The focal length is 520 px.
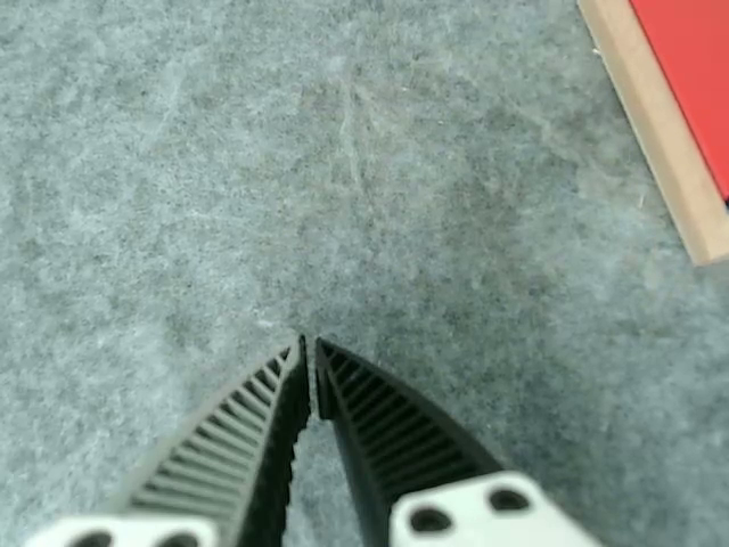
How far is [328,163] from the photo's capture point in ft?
0.488

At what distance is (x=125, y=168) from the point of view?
152 millimetres

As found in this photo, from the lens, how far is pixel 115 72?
15.7 cm

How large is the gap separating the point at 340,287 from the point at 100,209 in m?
0.073

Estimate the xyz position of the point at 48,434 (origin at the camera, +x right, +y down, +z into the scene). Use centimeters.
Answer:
(-8.4, 4.6, 14.4)

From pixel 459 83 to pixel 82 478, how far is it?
15.2 centimetres

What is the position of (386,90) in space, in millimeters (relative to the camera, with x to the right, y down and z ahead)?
(10, -52, 152)

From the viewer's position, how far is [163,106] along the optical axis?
0.506ft

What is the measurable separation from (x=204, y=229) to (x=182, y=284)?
0.65 inches

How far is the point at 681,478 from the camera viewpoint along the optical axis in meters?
0.131

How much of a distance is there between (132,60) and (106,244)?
57mm

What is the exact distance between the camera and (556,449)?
0.134 metres

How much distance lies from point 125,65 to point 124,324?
0.078m

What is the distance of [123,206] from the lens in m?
0.150

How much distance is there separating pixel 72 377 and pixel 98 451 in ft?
0.071

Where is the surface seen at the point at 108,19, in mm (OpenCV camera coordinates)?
(-75, -77, 160)

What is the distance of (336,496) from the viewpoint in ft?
0.449

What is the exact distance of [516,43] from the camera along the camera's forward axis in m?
0.152
